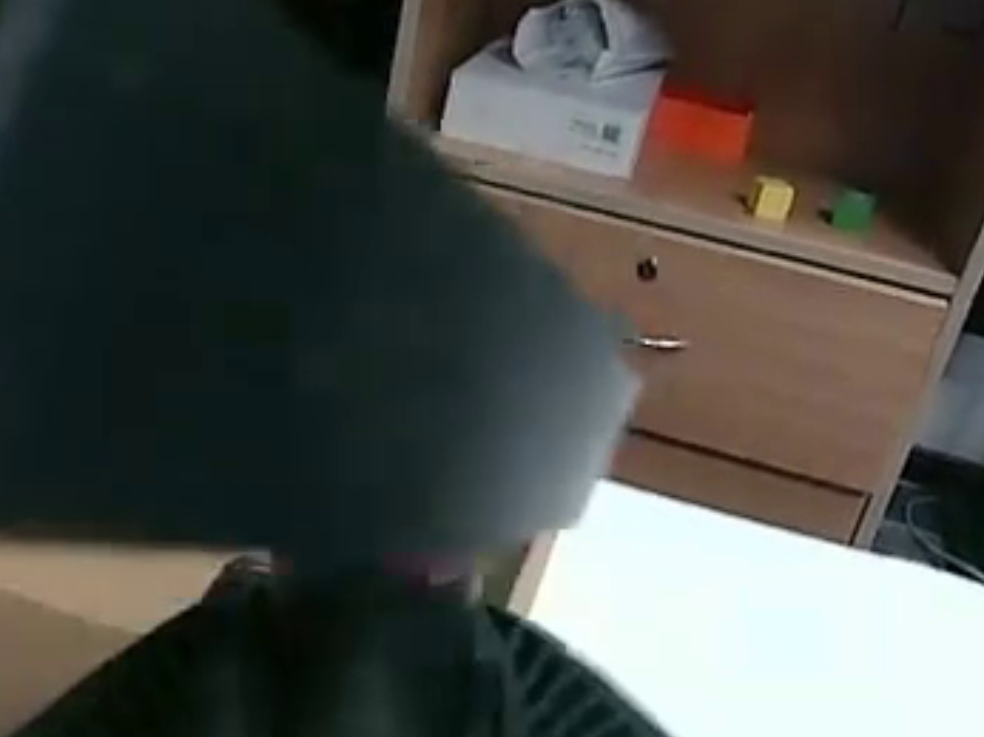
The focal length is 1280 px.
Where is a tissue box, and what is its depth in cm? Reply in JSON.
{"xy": [567, 98], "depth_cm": 131.8}
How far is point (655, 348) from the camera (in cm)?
130.6
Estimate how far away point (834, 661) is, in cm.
37.9
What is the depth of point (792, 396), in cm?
128.5
